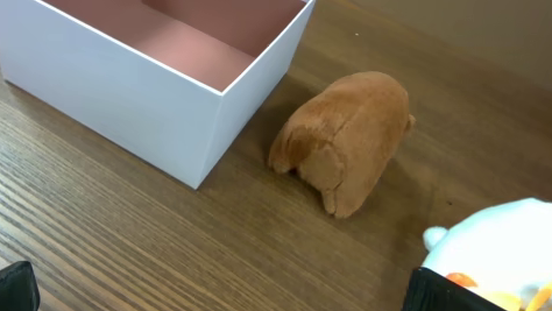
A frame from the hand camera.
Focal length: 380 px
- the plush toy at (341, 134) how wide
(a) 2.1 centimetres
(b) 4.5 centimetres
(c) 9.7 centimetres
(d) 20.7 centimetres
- c
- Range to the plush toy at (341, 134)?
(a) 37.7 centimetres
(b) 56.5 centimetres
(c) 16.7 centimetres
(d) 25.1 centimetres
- d
